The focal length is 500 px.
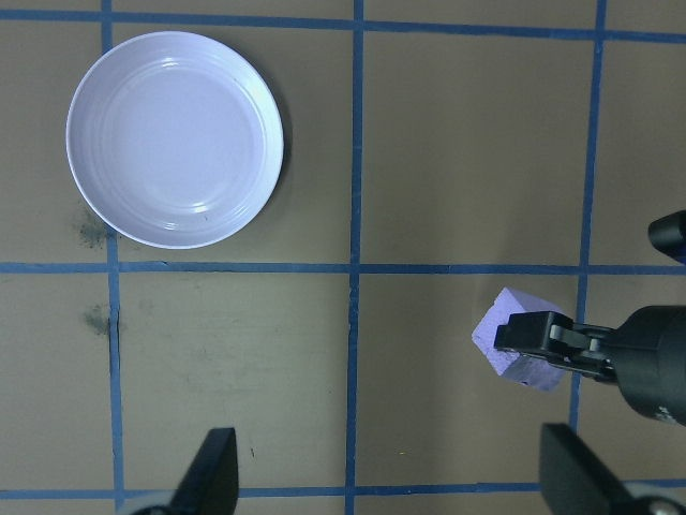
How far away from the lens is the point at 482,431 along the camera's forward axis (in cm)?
52.8

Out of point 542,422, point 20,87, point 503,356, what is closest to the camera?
point 503,356

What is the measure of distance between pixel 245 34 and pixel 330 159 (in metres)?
0.143

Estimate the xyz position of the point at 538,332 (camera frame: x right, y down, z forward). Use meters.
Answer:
(0.142, 0.058, 0.372)

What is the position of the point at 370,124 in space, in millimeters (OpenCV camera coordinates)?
(21, -128, 491)

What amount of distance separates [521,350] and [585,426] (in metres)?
0.216

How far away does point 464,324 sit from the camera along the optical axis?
51.6 cm

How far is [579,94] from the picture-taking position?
0.500 meters

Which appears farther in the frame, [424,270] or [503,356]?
[424,270]

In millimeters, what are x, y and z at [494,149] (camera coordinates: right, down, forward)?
(147, -106, 501)

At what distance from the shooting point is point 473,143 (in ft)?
1.637

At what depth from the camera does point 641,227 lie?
517mm

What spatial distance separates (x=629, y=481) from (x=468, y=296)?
0.915ft

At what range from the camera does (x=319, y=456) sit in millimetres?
521

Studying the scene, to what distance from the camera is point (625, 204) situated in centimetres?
51.4

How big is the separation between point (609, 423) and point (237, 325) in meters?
0.412

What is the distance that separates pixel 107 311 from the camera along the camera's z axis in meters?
0.494

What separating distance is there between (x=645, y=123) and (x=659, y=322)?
298mm

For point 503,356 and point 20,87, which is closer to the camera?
point 503,356

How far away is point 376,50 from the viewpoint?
0.485 metres

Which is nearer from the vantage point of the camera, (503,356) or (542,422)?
(503,356)

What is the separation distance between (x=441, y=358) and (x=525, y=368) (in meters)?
0.109

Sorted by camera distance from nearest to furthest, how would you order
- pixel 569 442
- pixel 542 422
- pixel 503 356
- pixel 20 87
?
pixel 569 442
pixel 503 356
pixel 20 87
pixel 542 422
